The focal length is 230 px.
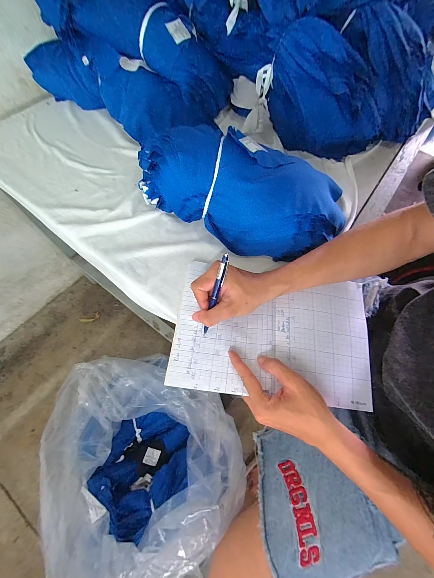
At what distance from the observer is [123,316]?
109.3cm

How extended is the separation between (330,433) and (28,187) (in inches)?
27.24

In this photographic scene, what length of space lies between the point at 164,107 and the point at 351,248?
530 millimetres

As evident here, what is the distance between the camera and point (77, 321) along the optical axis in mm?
1072

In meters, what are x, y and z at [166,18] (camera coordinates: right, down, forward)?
(-0.104, -0.557, 0.481)

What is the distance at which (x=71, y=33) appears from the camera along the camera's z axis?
50.9cm

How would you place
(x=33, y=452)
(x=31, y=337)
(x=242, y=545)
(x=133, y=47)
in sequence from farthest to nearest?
(x=31, y=337) → (x=33, y=452) → (x=133, y=47) → (x=242, y=545)

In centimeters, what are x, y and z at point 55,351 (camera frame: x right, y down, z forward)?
(-69.8, 27.0, 101.3)

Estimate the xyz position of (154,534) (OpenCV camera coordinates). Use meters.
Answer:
(-0.107, 0.426, 0.405)

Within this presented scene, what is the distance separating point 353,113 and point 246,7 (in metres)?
0.32

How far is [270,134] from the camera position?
57.6cm

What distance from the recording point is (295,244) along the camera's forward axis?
0.39 m

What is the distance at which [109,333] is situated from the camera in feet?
3.44

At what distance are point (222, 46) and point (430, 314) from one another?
666 mm

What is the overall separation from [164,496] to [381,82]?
1059 millimetres

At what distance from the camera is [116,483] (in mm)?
663

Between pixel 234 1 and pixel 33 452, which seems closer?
pixel 234 1

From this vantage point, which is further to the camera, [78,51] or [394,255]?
[78,51]

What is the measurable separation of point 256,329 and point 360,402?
18.4cm

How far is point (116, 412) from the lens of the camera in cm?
67.7

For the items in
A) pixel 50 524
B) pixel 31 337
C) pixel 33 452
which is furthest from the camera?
pixel 31 337

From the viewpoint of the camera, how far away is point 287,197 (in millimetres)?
364

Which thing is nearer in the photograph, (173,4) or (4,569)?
(173,4)
